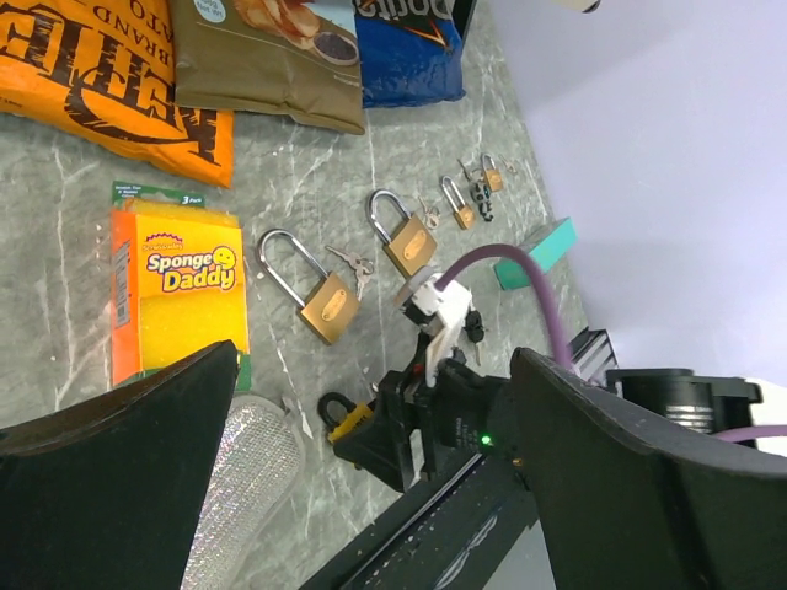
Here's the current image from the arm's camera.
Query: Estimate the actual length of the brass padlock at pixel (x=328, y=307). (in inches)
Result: ~4.4in
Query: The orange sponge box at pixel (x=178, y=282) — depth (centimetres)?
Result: ~30.4cm
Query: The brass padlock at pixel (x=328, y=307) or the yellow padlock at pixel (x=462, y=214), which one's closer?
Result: the brass padlock
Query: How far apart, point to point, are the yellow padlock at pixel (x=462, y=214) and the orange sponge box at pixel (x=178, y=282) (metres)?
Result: ~0.412m
